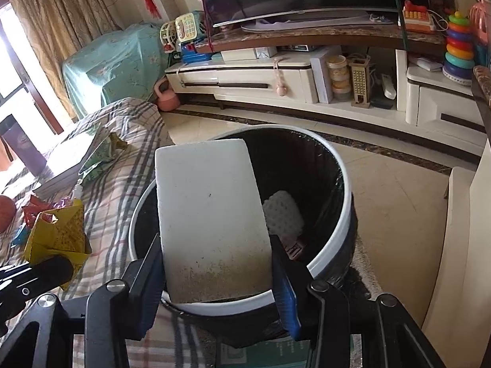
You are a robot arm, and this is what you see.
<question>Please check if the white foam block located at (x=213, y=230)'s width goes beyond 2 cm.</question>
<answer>yes</answer>
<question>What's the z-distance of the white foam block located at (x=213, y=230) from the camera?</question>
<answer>around 0.103 m</answer>
